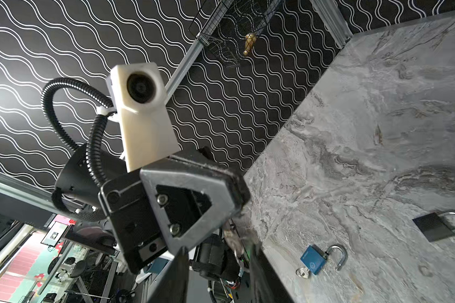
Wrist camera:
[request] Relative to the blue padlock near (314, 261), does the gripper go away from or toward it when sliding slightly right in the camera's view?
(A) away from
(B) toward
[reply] (B) toward
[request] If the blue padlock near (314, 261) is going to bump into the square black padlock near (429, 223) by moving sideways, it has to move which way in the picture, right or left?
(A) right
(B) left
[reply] (A) right
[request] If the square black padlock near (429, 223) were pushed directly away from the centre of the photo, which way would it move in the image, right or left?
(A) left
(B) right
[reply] (B) right
